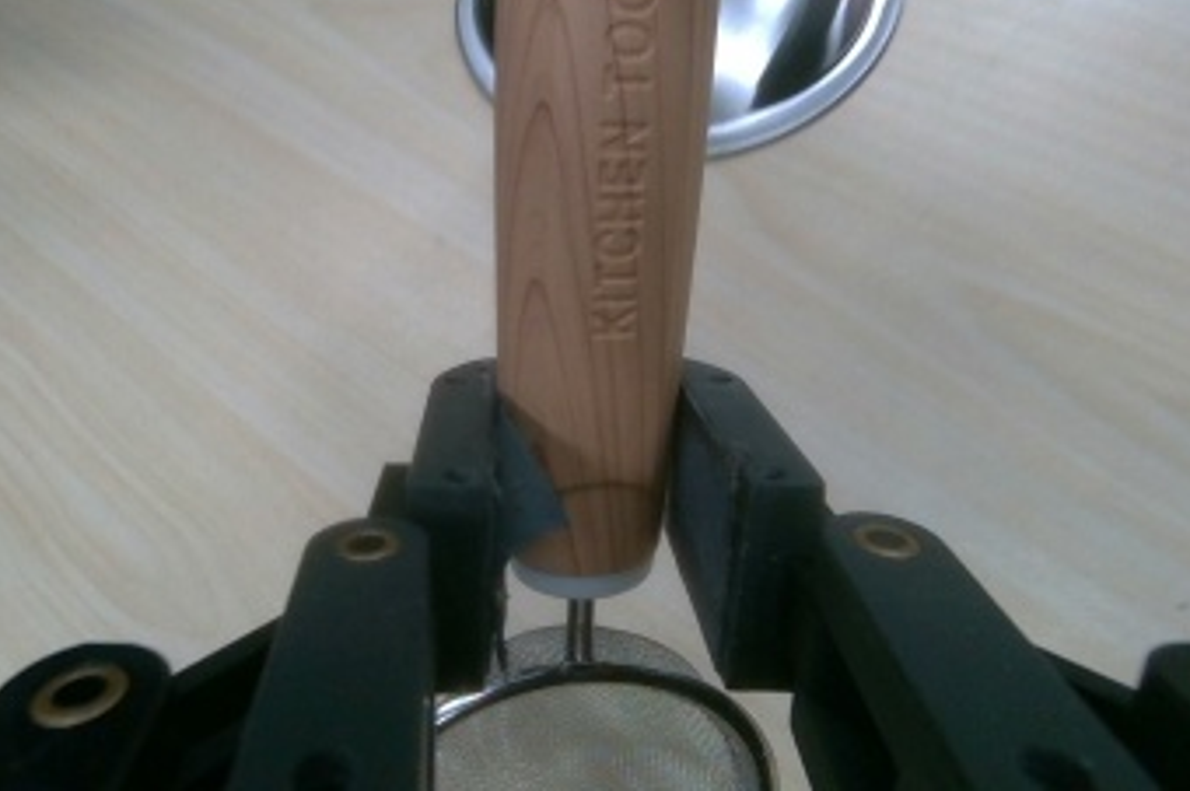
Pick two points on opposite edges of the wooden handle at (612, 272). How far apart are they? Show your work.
True span ≈ 2.1 cm
Endpoints: (499, 267), (691, 277)
Apparent span = √((691 − 499)² + (277 − 267)²) = 192 px
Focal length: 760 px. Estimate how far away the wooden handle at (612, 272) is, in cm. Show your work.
Distance from the camera = focal length × true span / apparent span = 760 × 2.1 / 192 = 8.3 cm
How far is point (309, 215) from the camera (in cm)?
25.5
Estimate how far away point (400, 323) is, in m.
0.234
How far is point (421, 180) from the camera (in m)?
0.252
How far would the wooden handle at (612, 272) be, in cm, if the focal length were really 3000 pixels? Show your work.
Distance from the camera = focal length × true span / apparent span = 3000 × 2.1 / 192 = 32.8 cm
